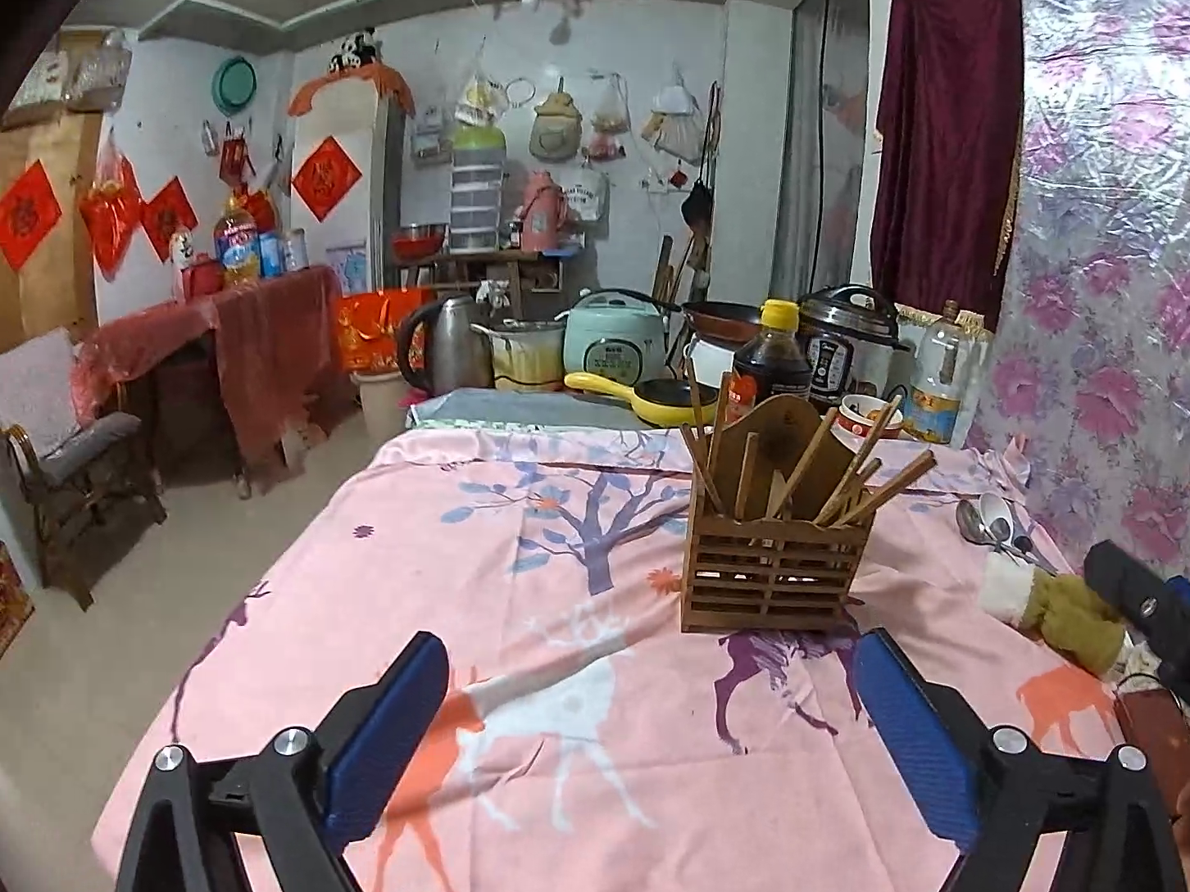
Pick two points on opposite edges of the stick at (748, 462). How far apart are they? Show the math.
Real size ≈ 7.0 cm
Endpoints: (738, 520), (754, 431)
Size in pixels = sqrt((754 - 738)^2 + (520 - 431)^2) = 90 px
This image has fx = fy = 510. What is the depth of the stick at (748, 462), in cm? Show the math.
Distance = focal length * real size / size in pixels = 510 * 7.0 / 90 = 39.7 cm
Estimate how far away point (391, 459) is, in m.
0.657
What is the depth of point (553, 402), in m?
0.914
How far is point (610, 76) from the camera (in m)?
1.838
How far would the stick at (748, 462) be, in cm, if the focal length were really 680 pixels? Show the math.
Distance = focal length * real size / size in pixels = 680 * 7.0 / 90 = 52.9 cm
